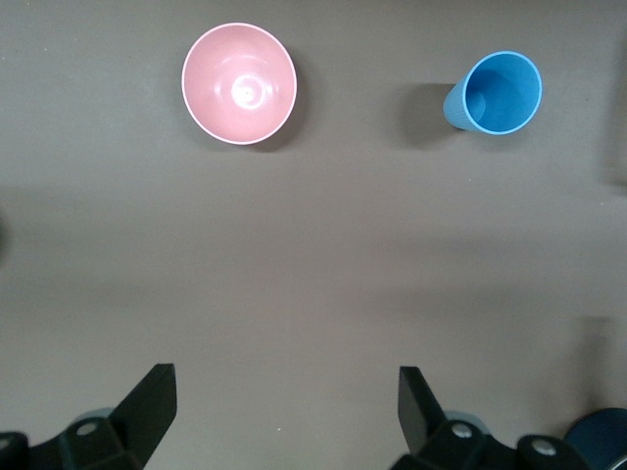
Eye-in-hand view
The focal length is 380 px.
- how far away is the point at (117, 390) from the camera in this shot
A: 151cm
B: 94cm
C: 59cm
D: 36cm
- C
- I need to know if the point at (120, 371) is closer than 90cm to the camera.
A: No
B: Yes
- B
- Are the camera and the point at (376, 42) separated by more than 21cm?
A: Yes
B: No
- A
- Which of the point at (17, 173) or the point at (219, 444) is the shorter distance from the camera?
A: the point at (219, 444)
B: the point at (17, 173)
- B
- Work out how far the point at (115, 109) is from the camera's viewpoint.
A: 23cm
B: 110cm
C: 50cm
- C
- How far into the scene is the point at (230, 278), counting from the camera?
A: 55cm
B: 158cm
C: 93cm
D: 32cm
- A
